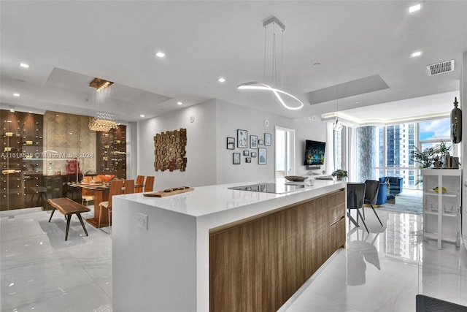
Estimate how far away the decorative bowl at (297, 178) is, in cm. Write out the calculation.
Opposite edges: (284, 177), (307, 178)
Real size ≈ 32.3 cm
Size in the image = √((307 - 284)² + (178 - 177)²) = 23 px
Focal length ≈ 230 px
Depth = focal length × real size / size in the image = 230 × 32.3 / 23 = 323.0 cm
